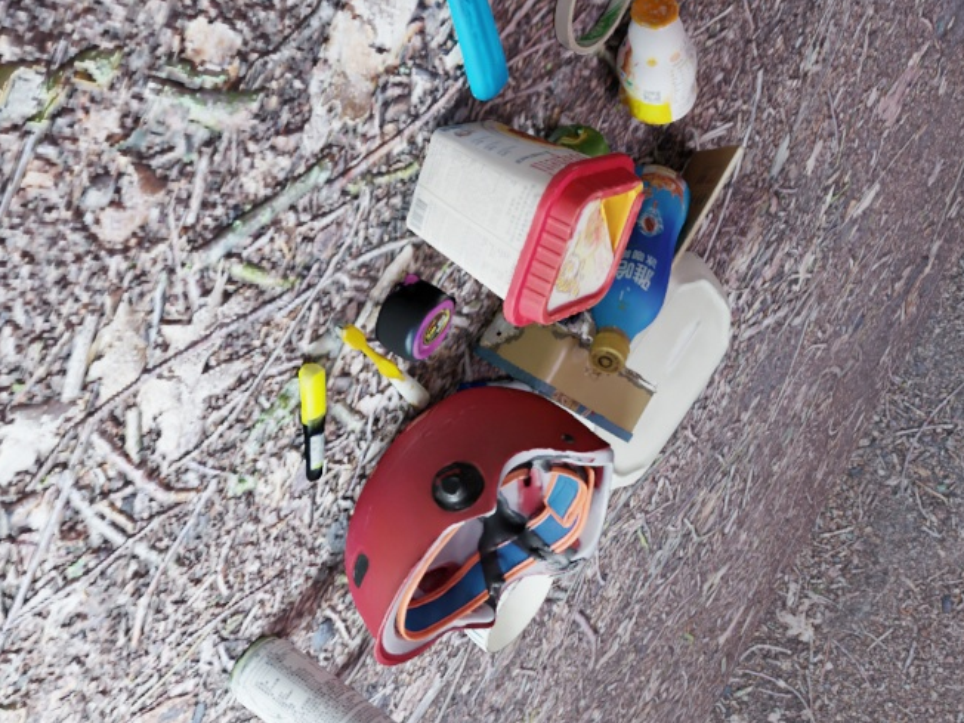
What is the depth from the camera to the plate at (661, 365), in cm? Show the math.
Opposite edges: (727, 299), (614, 485)
Physical size parallel to the image plane ≈ 22.0 cm
Size in the image = sqrt((727 - 614)^2 + (485 - 299)^2) = 218 px
Focal length ≈ 1360 px
Distance from the camera = focal length * physical size / size in the image = 1360 * 22.0 / 218 = 137.2 cm
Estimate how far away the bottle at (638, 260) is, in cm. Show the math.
Opposite edges: (674, 170), (603, 373)
Physical size parallel to the image plane ≈ 17.9 cm
Size in the image = sqrt((674 - 603)^2 + (373 - 170)^2) = 215 px
Distance from the camera = focal length * physical size / size in the image = 1360 * 17.9 / 215 = 113.2 cm
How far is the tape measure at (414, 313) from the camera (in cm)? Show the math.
Opposite edges: (432, 284), (396, 356)
Physical size parallel to the image plane ≈ 5.7 cm
Size in the image = sqrt((432 - 396)^2 + (356 - 284)^2) = 80 px
Distance from the camera = focal length * physical size / size in the image = 1360 * 5.7 / 80 = 96.9 cm
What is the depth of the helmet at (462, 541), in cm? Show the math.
Opposite edges: (485, 382), (485, 650)
Physical size parallel to the image plane ≈ 21.1 cm
Size in the image = 650 - 382 = 268 px
Distance from the camera = focal length * physical size / size in the image = 1360 * 21.1 / 268 = 107.1 cm
